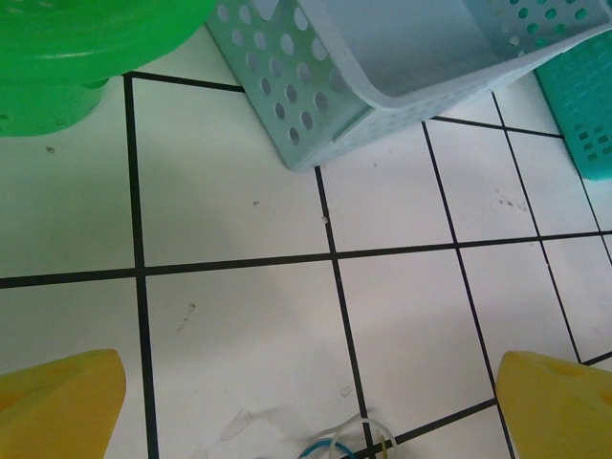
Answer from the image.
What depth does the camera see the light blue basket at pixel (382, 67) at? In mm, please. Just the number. 269
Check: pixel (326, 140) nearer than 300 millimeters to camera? Yes
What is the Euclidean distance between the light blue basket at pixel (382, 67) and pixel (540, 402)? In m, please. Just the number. 0.24
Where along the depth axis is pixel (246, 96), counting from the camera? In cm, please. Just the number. 21
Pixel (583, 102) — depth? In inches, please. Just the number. 13
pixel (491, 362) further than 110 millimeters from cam Yes
